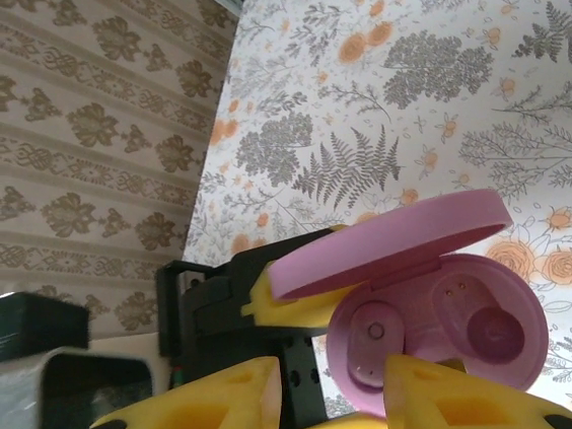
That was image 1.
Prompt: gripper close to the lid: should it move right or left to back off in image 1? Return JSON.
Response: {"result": "left"}

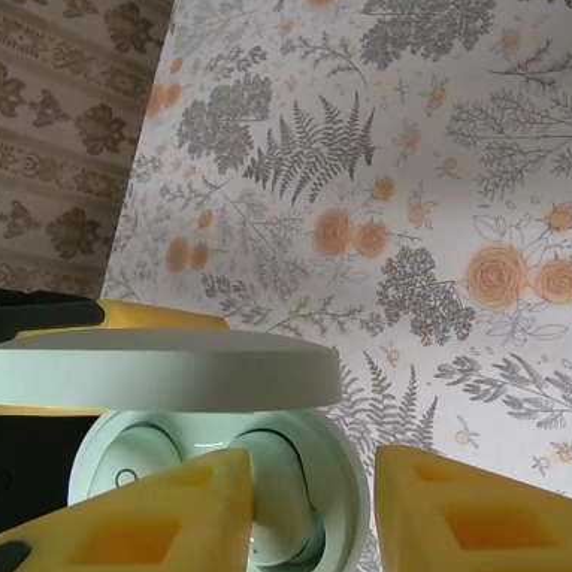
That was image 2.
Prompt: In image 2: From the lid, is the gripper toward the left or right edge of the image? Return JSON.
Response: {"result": "right"}

